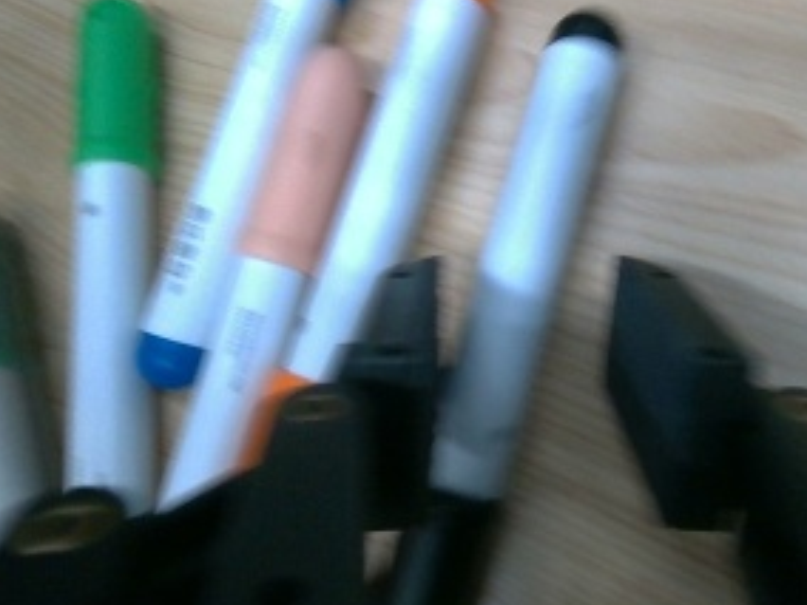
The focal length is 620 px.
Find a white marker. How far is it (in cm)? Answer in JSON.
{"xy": [527, 248], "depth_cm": 10.5}
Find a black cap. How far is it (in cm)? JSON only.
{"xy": [583, 21], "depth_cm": 11.4}
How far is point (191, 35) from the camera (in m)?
0.154
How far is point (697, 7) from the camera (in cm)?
12.3
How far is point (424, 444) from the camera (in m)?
0.075
